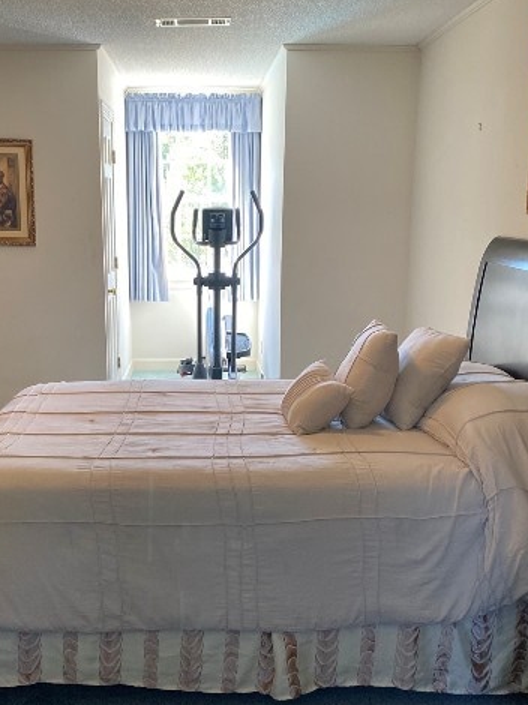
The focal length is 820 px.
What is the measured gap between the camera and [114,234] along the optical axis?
5975 mm

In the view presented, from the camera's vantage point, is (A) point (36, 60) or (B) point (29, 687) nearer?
(B) point (29, 687)

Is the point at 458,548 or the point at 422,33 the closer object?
the point at 458,548

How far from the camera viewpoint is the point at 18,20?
4.30m

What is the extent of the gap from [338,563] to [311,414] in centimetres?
60

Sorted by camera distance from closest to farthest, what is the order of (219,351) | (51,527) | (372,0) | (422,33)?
1. (51,527)
2. (372,0)
3. (422,33)
4. (219,351)

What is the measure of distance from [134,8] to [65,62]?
104cm

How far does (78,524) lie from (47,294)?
3179 mm

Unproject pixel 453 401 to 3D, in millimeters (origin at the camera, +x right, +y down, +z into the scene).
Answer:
(603, 158, 2675)

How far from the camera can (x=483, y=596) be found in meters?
2.28

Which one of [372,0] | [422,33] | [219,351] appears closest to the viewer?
[372,0]

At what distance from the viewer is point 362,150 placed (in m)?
5.16

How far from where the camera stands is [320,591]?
7.43 feet

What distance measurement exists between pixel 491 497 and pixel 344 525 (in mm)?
411

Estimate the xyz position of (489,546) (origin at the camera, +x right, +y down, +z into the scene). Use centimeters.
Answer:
(62, 53, 228)

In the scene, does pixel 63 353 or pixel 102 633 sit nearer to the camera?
pixel 102 633

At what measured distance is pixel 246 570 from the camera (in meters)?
2.25

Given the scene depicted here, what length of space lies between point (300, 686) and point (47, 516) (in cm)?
88

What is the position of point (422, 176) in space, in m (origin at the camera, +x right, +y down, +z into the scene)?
(0.92, -1.03, 5.00)

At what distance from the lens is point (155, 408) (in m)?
3.04

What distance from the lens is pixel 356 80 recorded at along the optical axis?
5104 mm

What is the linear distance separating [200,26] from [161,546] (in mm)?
3297

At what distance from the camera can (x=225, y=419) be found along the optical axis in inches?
116
